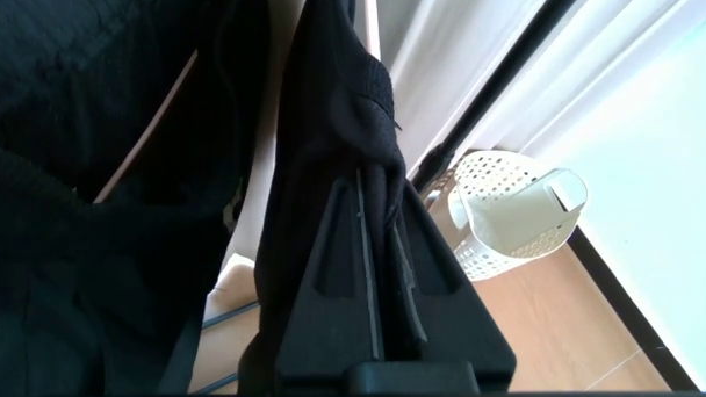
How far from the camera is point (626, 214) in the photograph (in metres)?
1.310

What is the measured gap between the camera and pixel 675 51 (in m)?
1.070

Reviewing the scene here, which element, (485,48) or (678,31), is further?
(678,31)

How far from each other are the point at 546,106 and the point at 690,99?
0.379m

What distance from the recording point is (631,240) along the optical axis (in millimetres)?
1320

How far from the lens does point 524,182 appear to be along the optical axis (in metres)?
1.329

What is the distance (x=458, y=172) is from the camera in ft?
4.236

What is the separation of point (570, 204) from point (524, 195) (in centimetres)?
16.4

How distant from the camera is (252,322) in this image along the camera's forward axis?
112.6 cm

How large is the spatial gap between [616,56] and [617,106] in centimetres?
31.1

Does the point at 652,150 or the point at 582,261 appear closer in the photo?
the point at 652,150

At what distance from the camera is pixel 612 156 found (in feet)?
4.253

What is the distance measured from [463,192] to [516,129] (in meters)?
0.339

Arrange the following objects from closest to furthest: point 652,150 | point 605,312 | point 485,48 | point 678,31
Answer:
point 485,48, point 678,31, point 652,150, point 605,312

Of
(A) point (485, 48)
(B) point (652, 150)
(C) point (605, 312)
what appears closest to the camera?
(A) point (485, 48)

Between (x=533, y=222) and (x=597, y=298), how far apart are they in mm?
458

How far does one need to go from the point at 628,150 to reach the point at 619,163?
54mm

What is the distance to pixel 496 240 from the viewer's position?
138.9 centimetres

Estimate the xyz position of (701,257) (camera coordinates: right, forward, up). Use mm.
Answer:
(1045, 1152, -176)

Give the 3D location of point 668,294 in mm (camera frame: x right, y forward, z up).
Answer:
(1038, 1262, -316)

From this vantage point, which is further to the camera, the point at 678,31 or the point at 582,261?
the point at 582,261

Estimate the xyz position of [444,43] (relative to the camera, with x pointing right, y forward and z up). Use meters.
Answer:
(0.163, 0.680, 0.277)

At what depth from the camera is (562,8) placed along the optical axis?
31.2cm
